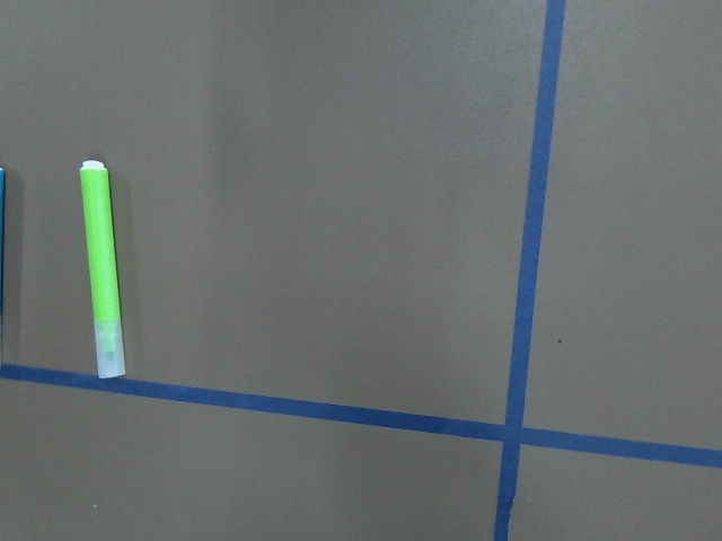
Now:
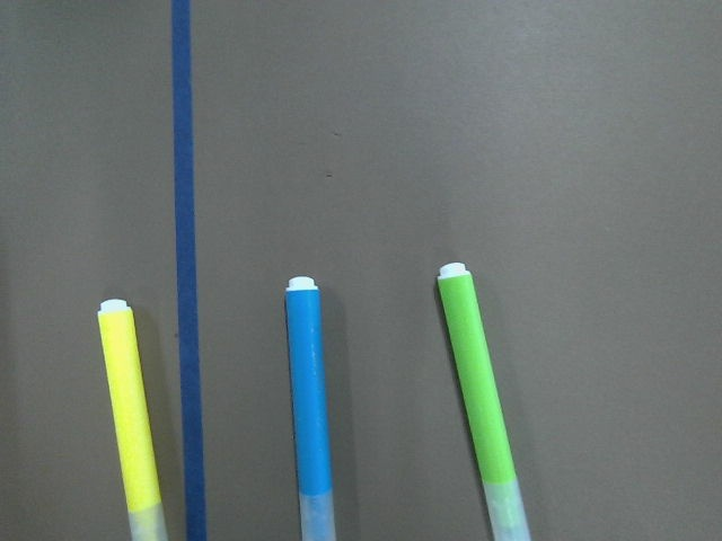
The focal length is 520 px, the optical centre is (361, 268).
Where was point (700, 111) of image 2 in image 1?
[292, 59]
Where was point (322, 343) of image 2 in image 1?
[0, 209]
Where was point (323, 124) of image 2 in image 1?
[21, 43]
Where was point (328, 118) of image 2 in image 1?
[25, 39]
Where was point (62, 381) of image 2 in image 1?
out of view
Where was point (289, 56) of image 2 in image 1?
out of view
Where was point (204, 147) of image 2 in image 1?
out of view
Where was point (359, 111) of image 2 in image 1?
[47, 35]
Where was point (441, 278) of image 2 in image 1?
[82, 170]
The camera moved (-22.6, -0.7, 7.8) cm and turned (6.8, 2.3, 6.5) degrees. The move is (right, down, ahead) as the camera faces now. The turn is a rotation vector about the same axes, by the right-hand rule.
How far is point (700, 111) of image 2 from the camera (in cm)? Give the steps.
Match in image 1: (292, 59)
Lens distortion: small
Without the rotation = (292, 59) rotated by (-6.8, -2.3, -6.5) degrees = (255, 136)
Parallax in x = 255 - 700 = -445 px
Pixels from centre = 255 - 361 = -106 px
Depth = (focal length * move right - pixels from centre * move ahead) / parallax = (520 * (-22.6) - (-106) * 7.8) / (-445) = (-11752 - (-826.8)) / (-445) = -10925.2 / (-445) = 24.6 cm
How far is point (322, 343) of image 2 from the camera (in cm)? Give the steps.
Match in image 1: (0, 209)
Lens distortion: small
Without the rotation = (0, 209) rotated by (-6.8, -2.3, -6.5) degrees = (-32, 314)
Parallax in x = -32 - 322 = -354 px
Pixels from centre = -32 - 361 = -393 px
Depth = (focal length * move right - pixels from centre * move ahead) / parallax = (520 * (-22.6) - (-393) * 7.8) / (-354) = (-11752 - (-3065.4)) / (-354) = -8686.6 / (-354) = 24.5 cm
